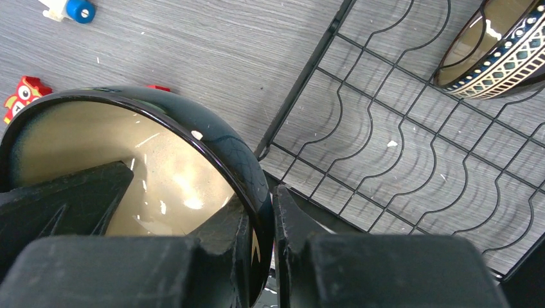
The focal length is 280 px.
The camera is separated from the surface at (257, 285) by 10.4cm.
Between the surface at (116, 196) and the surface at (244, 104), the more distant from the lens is the surface at (244, 104).
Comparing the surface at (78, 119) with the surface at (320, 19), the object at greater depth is the surface at (320, 19).
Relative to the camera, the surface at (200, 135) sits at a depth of 9.2cm.
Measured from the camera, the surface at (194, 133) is 9.1cm away.
